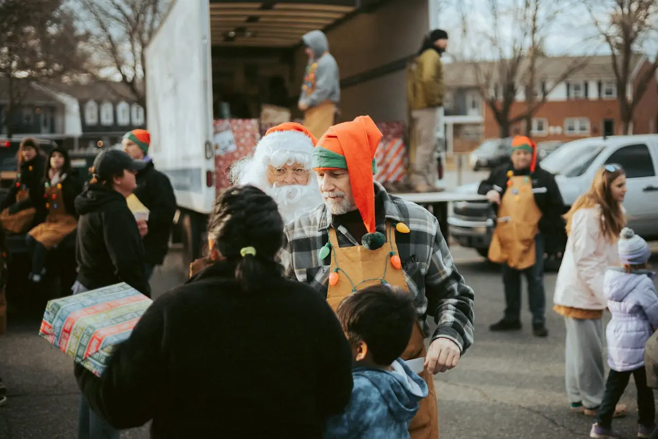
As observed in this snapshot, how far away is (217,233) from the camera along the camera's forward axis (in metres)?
2.03

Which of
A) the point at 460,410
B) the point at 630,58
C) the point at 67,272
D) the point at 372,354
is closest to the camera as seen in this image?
the point at 372,354

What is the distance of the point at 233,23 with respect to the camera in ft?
40.7

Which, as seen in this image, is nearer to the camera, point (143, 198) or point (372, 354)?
point (372, 354)

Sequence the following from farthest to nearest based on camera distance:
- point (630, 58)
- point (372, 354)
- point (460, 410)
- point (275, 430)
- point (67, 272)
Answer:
point (630, 58) → point (67, 272) → point (460, 410) → point (372, 354) → point (275, 430)

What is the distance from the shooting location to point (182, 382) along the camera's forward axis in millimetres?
1933

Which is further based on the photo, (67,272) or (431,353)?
(67,272)

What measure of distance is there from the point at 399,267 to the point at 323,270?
0.28m

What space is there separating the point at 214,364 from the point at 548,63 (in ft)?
111

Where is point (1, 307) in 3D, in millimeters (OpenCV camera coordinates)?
(-2268, 608, 5277)

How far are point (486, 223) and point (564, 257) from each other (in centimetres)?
571

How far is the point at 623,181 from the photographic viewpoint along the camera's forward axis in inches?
218

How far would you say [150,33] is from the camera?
22.2m

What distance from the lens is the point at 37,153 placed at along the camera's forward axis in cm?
845

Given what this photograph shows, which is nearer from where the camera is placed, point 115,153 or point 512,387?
point 115,153

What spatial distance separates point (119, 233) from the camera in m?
4.38

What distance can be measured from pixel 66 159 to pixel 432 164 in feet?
13.7

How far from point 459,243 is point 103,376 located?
10307 mm

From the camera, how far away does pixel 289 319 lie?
6.52 ft

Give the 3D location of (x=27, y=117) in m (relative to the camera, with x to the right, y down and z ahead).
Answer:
(-26.91, -9.09, 68.06)

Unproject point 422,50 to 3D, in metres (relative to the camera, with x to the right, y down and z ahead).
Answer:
(1.09, -1.97, 8.87)

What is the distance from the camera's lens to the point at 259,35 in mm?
13289

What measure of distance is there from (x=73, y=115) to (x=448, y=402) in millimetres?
70390
